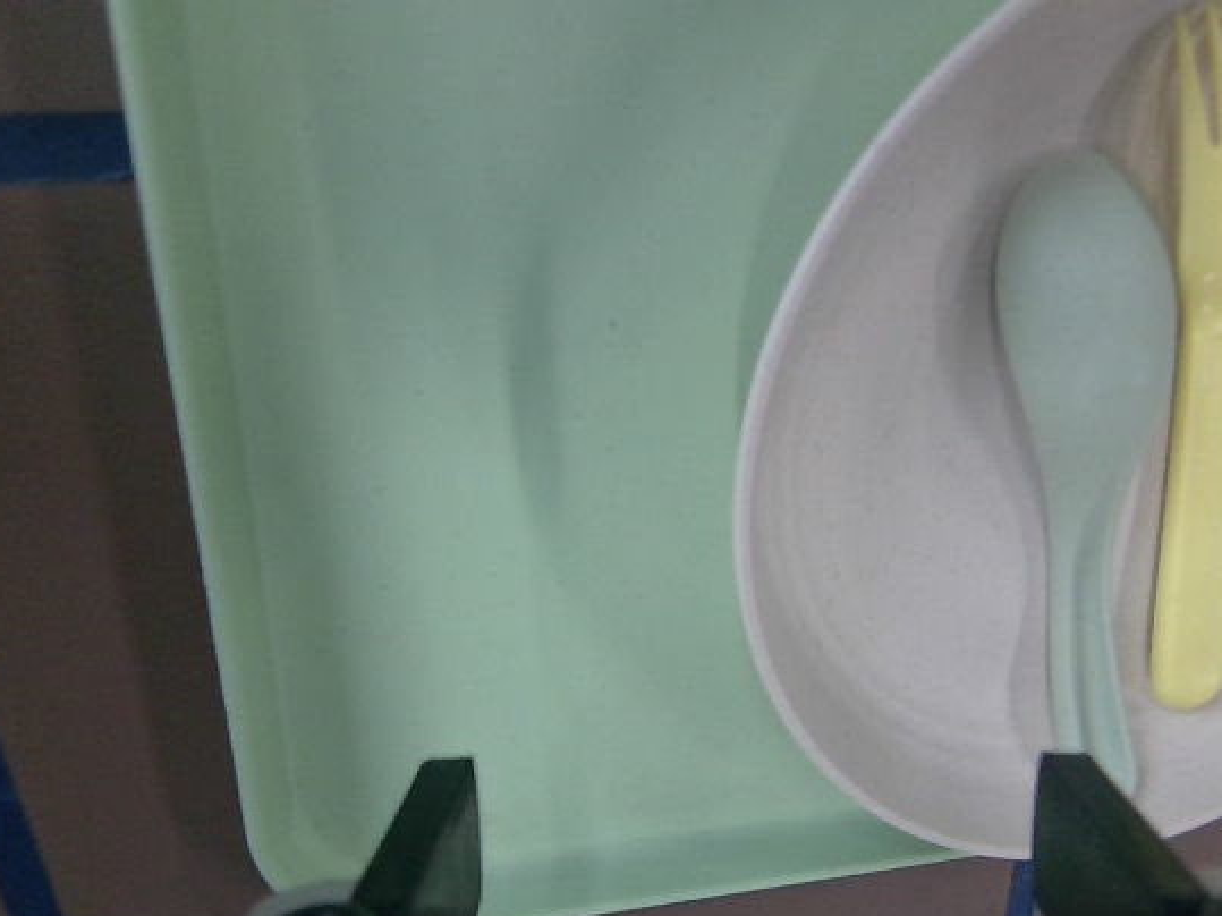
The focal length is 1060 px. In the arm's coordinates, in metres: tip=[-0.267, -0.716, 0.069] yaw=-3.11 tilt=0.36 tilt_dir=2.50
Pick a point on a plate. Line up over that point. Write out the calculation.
Plate: pixel (889, 488)
Going straight down, the gripper lands at: (642, 591)
Error right in the picture ≈ 0.056 m
Error up in the picture ≈ 0.016 m
Picture right, in the arm's axes = (cos(yaw), sin(yaw)) = (cos(-3.11), sin(-3.11)) = (-1.000, -0.032)
Picture up, in the arm's axes = (-sin(yaw), cos(yaw)) = (0.032, -1.000)
Move = error right × picture right + error up × picture up = 0.056 × (-1.000, -0.032) + 0.016 × (0.032, -1.000) = (-0.055, -0.018) m
New position = tip + move = (-0.267, -0.716) + (-0.055, -0.018) = (-0.322, -0.734) m
Length of the move = √((-0.055)² + (-0.018)²) = 0.058 m
Lined up before the move (within 0.02 m)? 0.058 ≥ 0.02, so no
